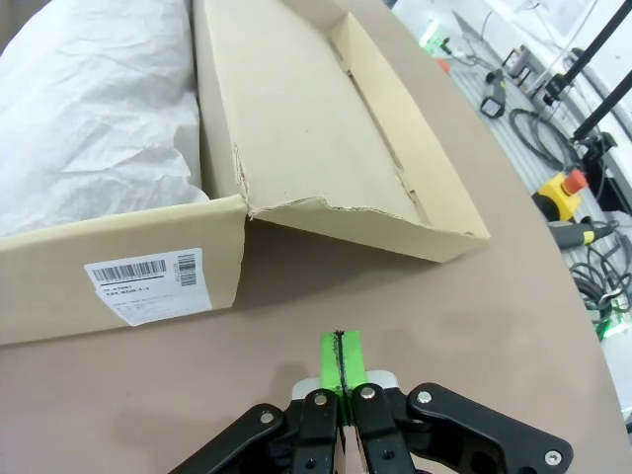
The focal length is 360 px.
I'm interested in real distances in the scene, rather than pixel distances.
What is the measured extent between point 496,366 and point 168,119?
0.306 m

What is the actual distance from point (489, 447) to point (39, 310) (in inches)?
7.61

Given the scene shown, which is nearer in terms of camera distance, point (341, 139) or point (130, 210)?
point (130, 210)

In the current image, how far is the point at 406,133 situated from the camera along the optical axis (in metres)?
0.329

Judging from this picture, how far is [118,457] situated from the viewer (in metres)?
0.161

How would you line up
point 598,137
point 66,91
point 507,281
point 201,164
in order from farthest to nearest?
point 598,137 > point 507,281 > point 201,164 > point 66,91

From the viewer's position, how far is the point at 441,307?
27.4cm

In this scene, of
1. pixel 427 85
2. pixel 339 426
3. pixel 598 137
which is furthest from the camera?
pixel 598 137

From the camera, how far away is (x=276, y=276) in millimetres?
245

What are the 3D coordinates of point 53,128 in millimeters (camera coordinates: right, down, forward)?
(-147, -69, 146)

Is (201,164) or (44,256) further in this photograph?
(201,164)

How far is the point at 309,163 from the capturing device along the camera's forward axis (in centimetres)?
18.5

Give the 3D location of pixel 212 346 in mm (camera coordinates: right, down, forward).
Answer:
(-69, 56, 211)

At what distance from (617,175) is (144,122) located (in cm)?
102.2

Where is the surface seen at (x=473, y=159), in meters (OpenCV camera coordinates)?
(0.174, -0.112, 0.378)

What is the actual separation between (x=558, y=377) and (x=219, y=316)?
1.018 ft

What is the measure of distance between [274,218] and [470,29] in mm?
1264

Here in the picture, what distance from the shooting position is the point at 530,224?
36.1cm

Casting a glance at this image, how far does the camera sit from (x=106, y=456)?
0.159m

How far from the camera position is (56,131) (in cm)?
14.7

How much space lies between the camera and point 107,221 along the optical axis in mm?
105

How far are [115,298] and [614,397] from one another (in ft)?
1.583

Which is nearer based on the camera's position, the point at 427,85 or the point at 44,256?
the point at 44,256
